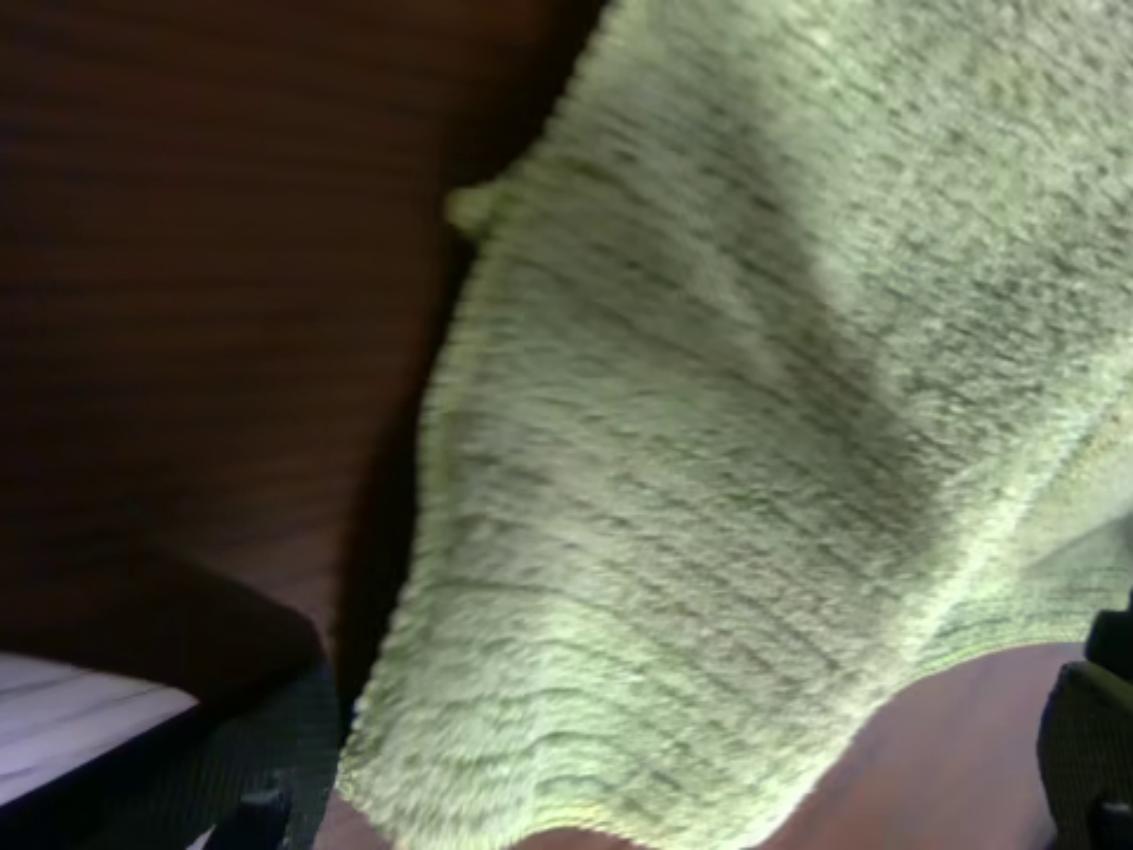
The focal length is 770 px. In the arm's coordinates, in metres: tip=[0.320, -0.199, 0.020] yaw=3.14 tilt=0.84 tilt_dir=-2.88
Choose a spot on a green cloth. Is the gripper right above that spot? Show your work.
Green cloth: pixel (813, 378)
Spot straight below the gripper: (537, 621)
Gap right in the picture ≈ 0.033 m
Gap up in the picture ≈ 0.035 m
Picture right, in the arm's axes = (cos(yaw), sin(yaw)) = (cos(3.14), sin(3.14)) = (-1.000, 0.002)
Picture up, in the arm's axes = (-sin(yaw), cos(yaw)) = (-0.002, -1.000)
Move = gap right · picture right + gap up · picture up = 0.033 · (-1.000, 0.002) + 0.035 · (-0.002, -1.000) = (-0.033, -0.035) m
Target = tip + move = (0.320, -0.199) + (-0.033, -0.035) = (0.287, -0.234) m
Length of the move = √((-0.033)² + (-0.035)²) = 0.048 m
Lined up (within 0.02 m)? 0.048 ≥ 0.02, so no
